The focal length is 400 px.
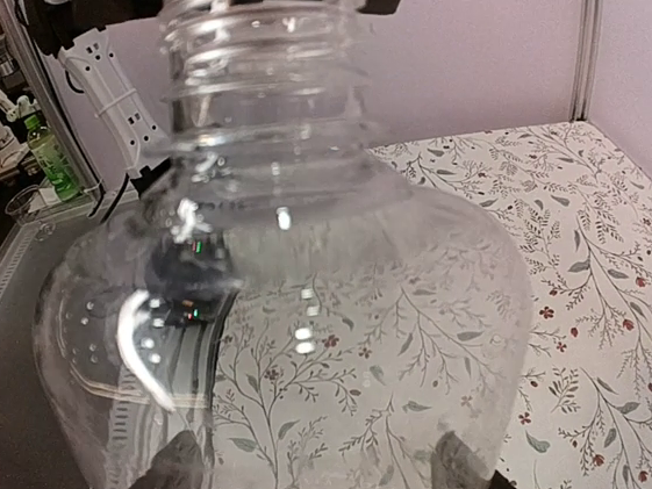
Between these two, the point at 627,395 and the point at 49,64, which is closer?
the point at 627,395

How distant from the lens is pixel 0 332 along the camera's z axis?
1.635ft

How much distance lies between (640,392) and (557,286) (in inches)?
6.35

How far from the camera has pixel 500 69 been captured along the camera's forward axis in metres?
0.642

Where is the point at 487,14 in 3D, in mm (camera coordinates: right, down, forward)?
(283, -396, 569)

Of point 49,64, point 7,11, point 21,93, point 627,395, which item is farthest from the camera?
point 21,93

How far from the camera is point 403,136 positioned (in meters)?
0.726

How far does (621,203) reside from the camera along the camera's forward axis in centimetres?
48.6

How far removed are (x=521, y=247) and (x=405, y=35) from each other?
39.2 centimetres

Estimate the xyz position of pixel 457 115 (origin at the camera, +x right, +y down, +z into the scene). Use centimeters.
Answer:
(25.2, -24.5, 70.2)

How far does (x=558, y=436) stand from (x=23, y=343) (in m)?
0.706

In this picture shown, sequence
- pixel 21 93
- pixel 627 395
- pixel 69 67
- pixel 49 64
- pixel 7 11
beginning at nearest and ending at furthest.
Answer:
pixel 627 395 → pixel 69 67 → pixel 7 11 → pixel 49 64 → pixel 21 93

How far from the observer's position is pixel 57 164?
698 millimetres

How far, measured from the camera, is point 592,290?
0.398 metres

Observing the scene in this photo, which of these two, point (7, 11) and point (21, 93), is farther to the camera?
point (21, 93)

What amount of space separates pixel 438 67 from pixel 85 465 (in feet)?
2.577

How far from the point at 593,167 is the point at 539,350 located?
0.377 metres

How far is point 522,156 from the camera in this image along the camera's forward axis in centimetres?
60.1

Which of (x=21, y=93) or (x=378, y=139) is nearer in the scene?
(x=378, y=139)

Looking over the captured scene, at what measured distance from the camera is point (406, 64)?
2.062 ft

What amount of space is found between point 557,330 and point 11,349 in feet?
2.472

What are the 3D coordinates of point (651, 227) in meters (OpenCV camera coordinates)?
(0.474, -0.025, 0.443)

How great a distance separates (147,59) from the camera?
0.579m
